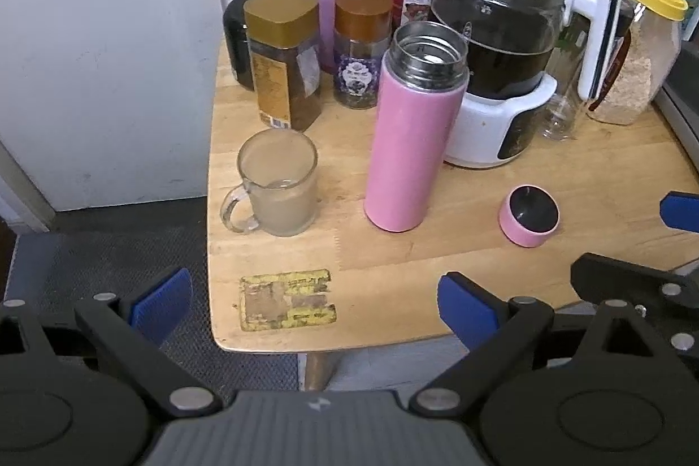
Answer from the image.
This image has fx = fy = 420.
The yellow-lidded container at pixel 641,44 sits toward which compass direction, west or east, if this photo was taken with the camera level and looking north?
east
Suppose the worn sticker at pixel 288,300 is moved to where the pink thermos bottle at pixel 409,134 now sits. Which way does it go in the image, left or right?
right
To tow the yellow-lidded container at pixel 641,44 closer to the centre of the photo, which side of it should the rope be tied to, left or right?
left
